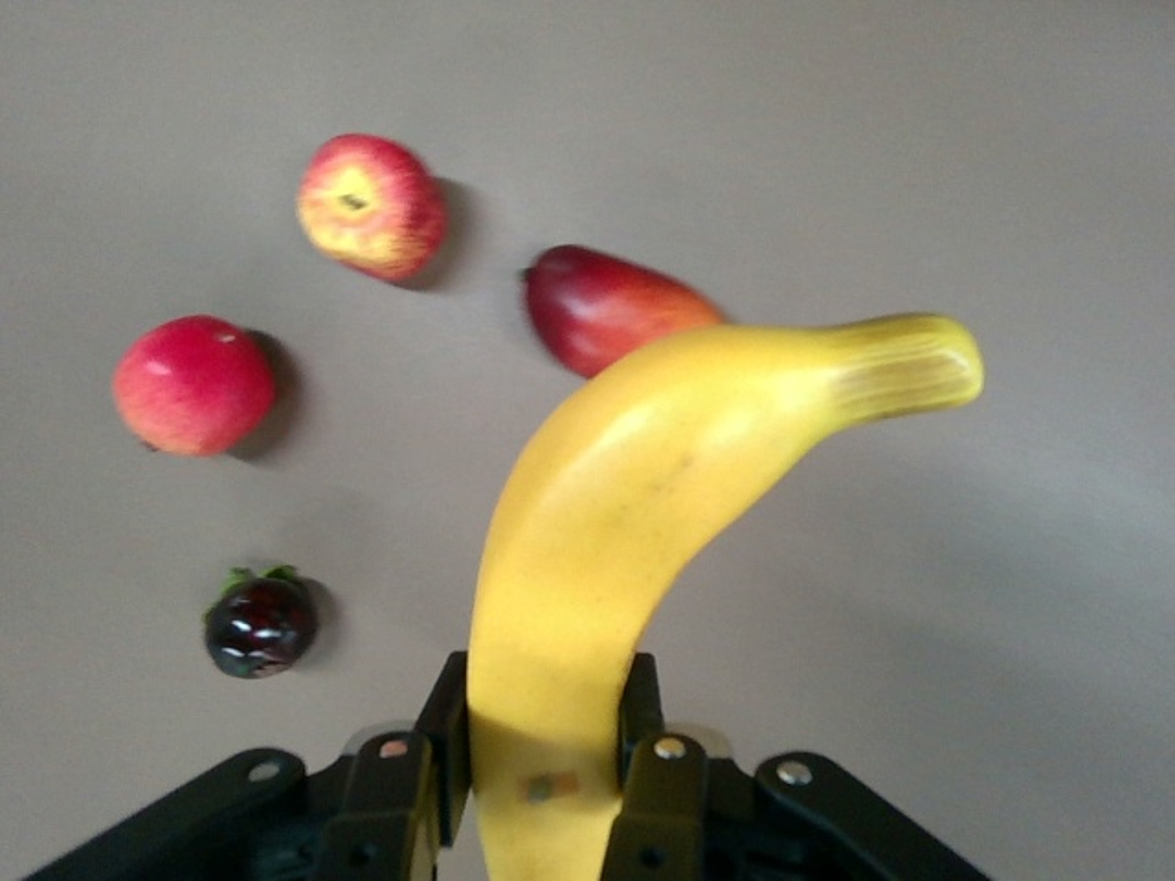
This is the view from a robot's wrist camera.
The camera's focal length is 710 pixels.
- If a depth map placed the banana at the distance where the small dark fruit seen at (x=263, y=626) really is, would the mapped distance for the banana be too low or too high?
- Too high
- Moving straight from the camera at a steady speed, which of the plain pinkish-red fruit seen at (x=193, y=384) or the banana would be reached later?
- The plain pinkish-red fruit
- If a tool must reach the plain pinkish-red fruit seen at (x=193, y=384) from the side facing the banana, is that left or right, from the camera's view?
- Right
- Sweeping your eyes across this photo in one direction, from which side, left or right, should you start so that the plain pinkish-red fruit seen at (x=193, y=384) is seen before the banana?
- Left
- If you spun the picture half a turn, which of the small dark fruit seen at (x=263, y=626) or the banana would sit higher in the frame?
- The small dark fruit
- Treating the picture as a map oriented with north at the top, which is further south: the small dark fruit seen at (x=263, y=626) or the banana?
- The small dark fruit
